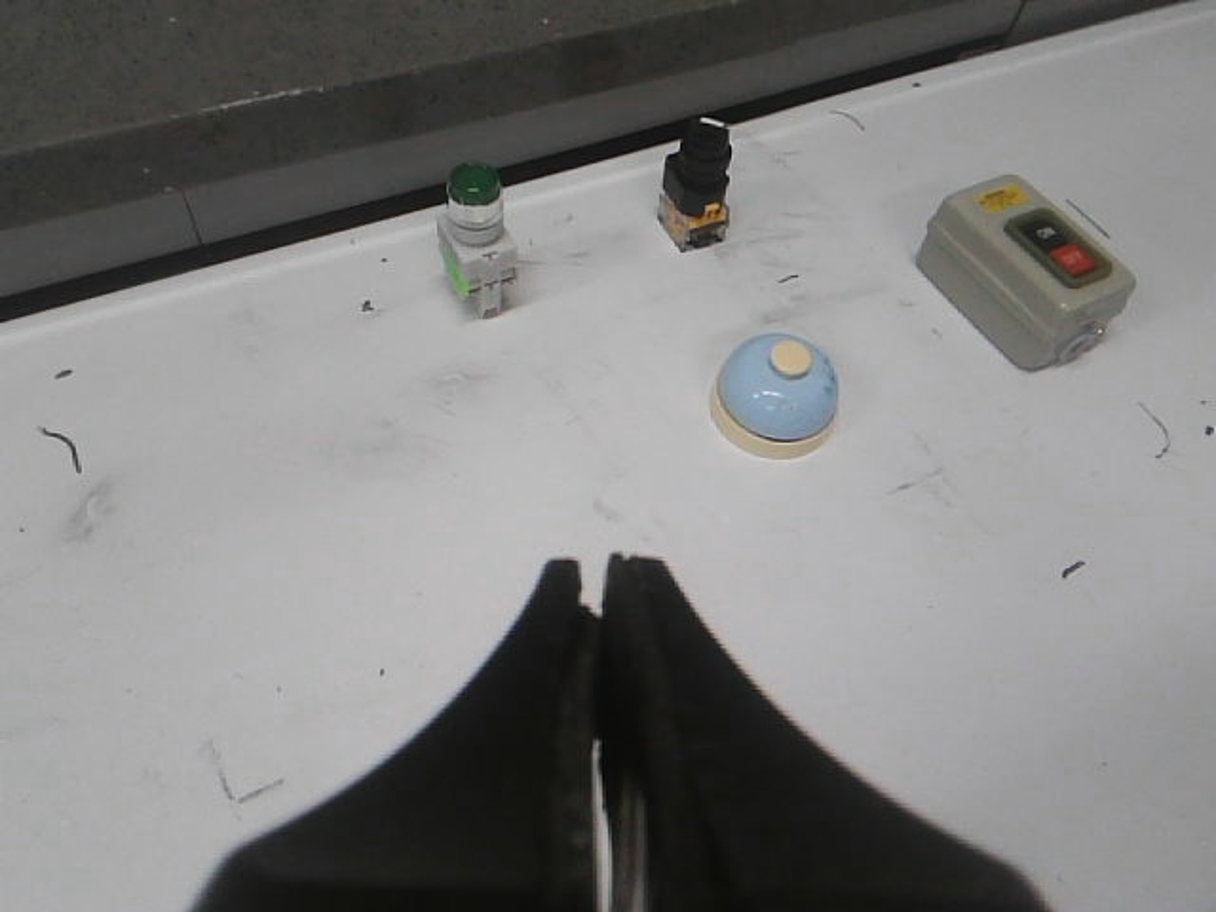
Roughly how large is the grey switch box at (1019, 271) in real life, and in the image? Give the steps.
Actual size ≈ 11.1 cm
Endpoints: (941, 203), (1099, 341)
Size in the image = √((1099 − 941)² + (341 − 203)²) = 210 px
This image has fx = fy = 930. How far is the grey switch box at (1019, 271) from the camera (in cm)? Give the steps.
Distance = focal length × actual size / size in the image = 930 × 11.1 / 210 = 49.2 cm
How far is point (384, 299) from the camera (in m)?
0.50
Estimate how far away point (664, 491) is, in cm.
44.2
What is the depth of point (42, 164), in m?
0.41
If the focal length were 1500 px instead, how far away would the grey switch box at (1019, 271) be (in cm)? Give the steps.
Distance = focal length × actual size / size in the image = 1500 × 11.1 / 210 = 79.3 cm
